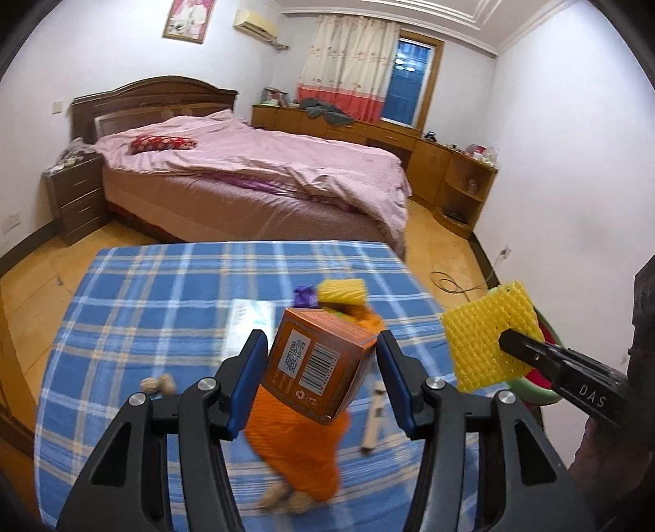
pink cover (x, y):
(254, 172)
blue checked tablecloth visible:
true
